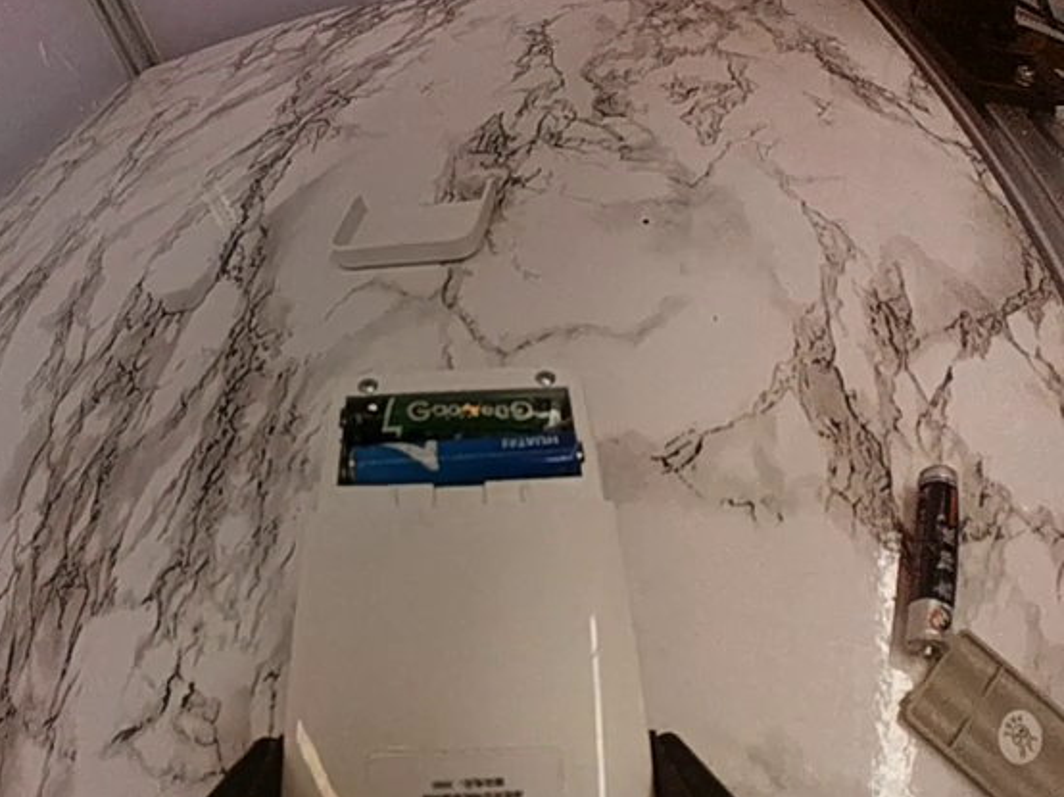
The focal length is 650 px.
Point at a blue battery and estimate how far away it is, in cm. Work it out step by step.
Position in the image: (481, 459)
Edges: (347, 469), (581, 454)
Size in the image = sqrt((581 - 347)^2 + (469 - 454)^2) = 234 px
Physical size ≈ 4.3 cm
Distance from the camera = focal length * physical size / size in the image = 650 * 4.3 / 234 = 11.9 cm
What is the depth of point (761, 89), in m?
0.24
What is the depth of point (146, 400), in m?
0.21
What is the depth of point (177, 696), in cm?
14.0
